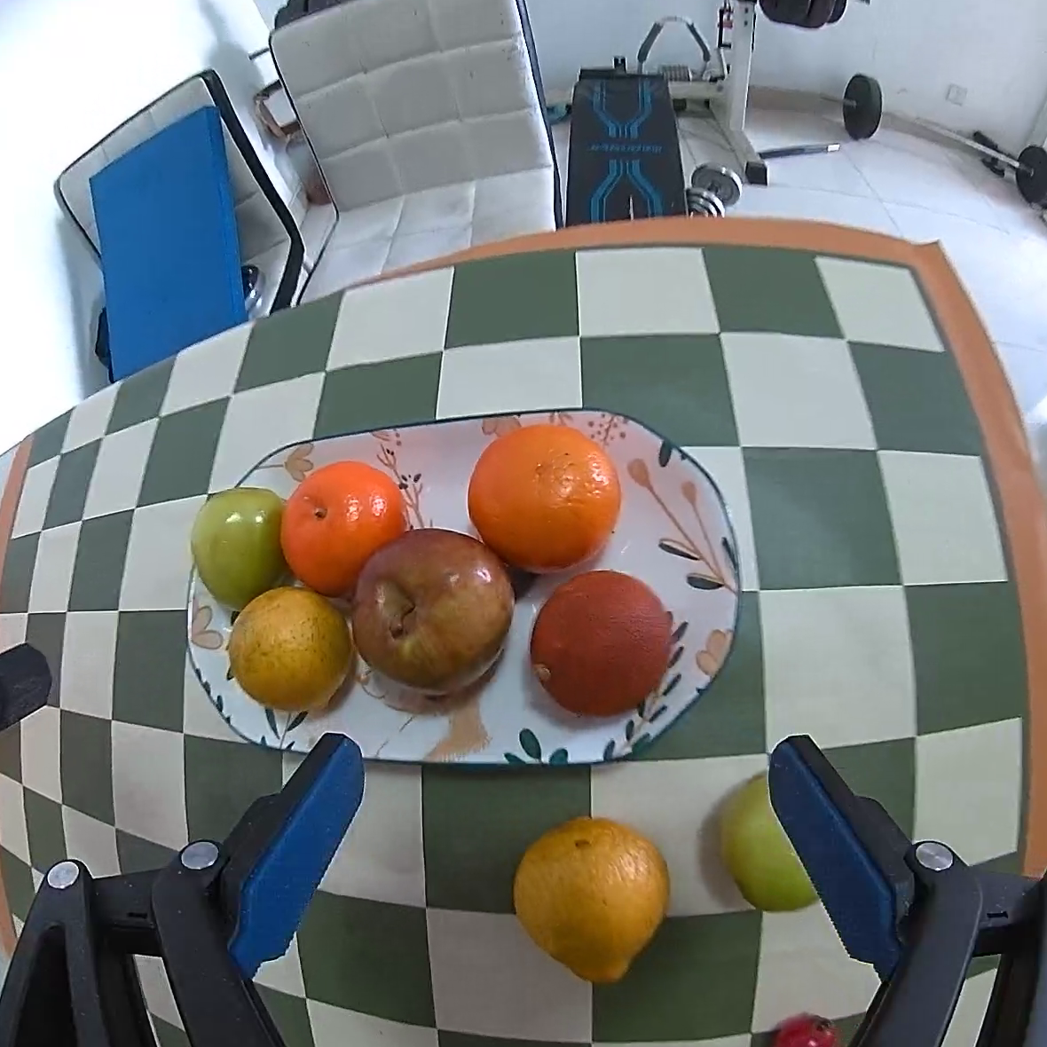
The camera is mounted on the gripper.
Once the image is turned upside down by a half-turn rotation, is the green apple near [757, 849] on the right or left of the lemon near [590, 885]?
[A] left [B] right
[A]
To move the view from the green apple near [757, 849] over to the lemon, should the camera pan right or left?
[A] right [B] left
[B]
